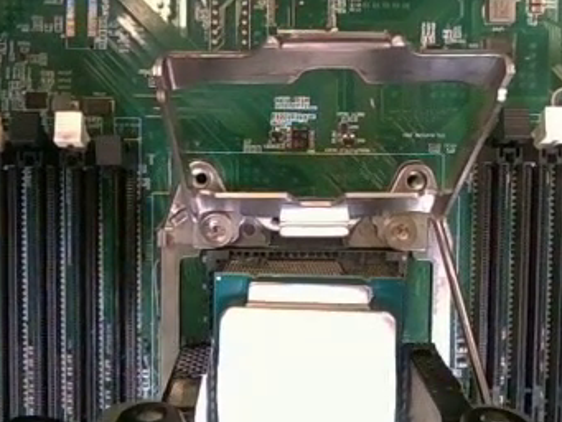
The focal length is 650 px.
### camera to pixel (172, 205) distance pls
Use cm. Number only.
16.9

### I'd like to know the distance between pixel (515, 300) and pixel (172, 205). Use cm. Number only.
9.2

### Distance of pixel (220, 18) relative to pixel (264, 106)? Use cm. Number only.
2.5

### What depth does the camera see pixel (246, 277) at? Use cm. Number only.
15.3

